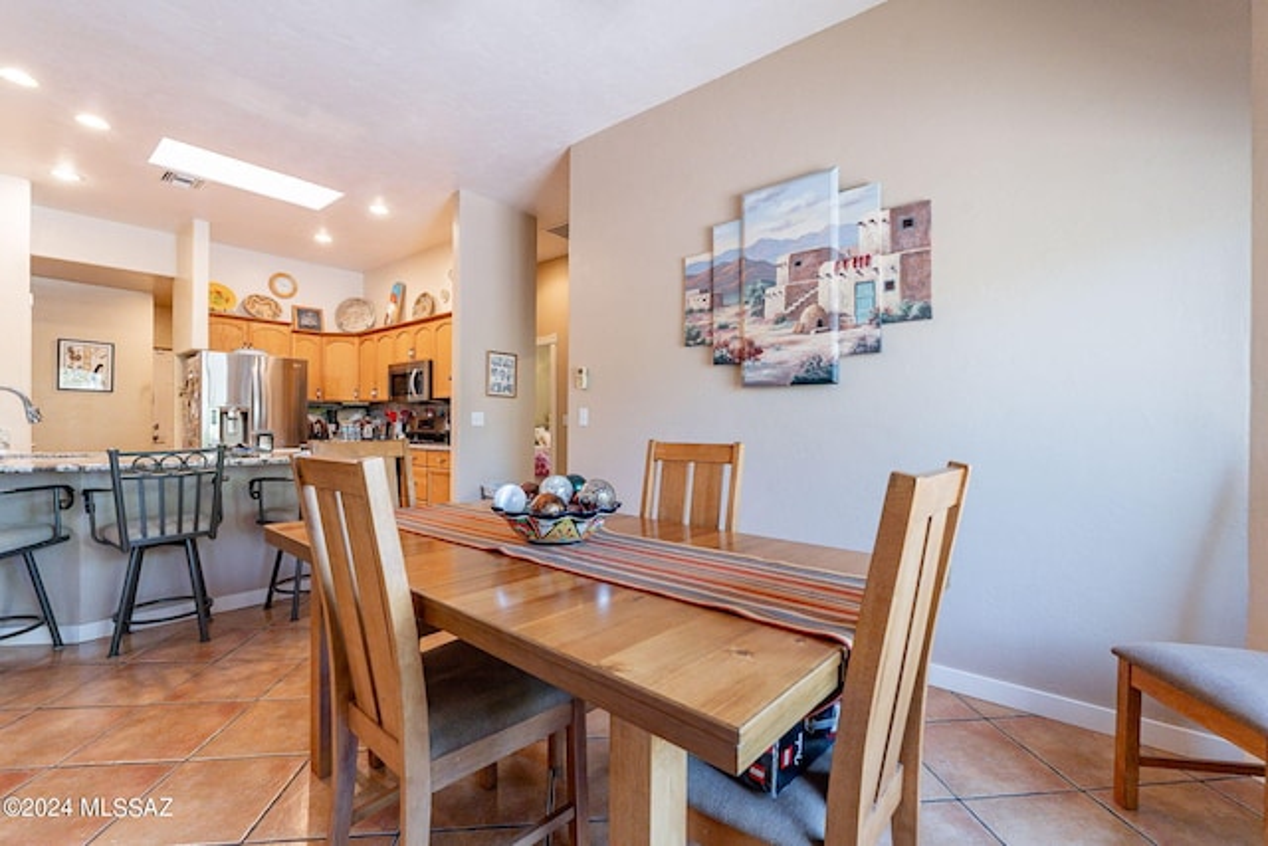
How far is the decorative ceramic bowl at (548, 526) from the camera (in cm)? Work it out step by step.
Edge pixels: (498, 514), (612, 513)
Real size: about 30.5 cm
Apparent size = sqrt((612 - 498)^2 + (514 - 513)^2) = 114 px
Focal length: about 550 px
Depth = focal length * real size / apparent size = 550 * 30.5 / 114 = 147.1 cm
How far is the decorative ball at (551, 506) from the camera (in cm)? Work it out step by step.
Edge pixels: (529, 507), (568, 507)
Real size: about 10.2 cm
Apparent size = 568 - 529 = 39 px
Depth = focal length * real size / apparent size = 550 * 10.2 / 39 = 143.8 cm
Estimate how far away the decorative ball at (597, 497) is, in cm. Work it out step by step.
Edge pixels: (577, 495), (616, 495)
Real size: about 11.1 cm
Apparent size = 616 - 577 = 39 px
Depth = focal length * real size / apparent size = 550 * 11.1 / 39 = 156.5 cm
